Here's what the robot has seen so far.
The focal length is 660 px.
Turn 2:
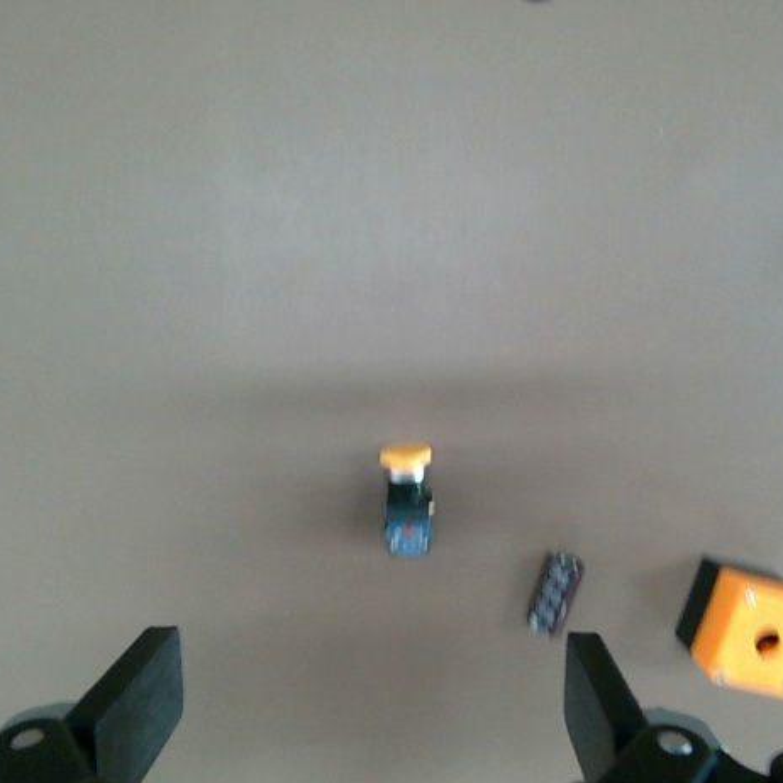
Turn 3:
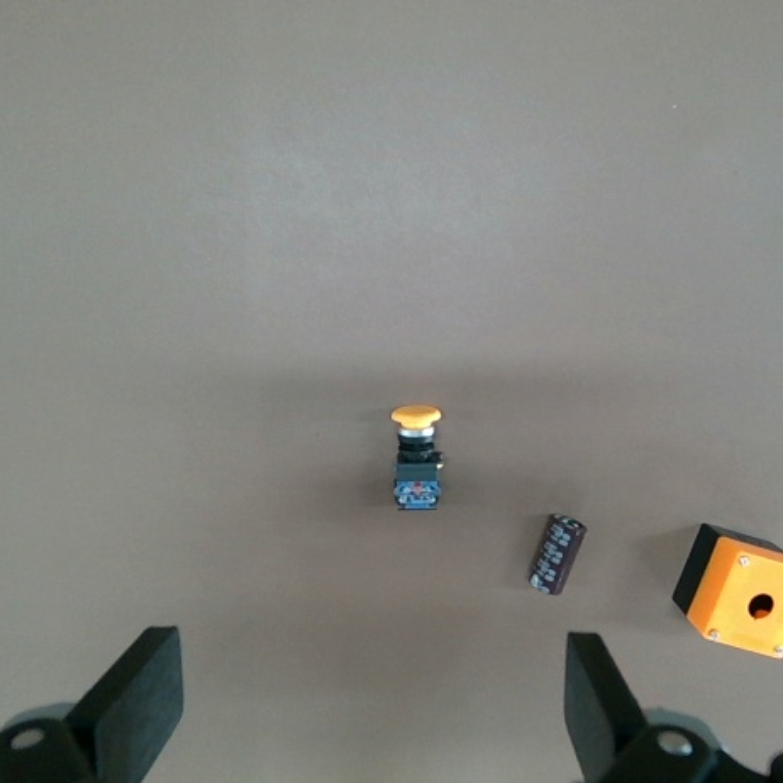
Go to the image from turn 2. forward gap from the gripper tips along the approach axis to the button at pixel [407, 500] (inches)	13
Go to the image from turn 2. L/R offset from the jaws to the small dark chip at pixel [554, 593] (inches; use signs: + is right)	5
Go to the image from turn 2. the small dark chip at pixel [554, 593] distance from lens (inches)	20
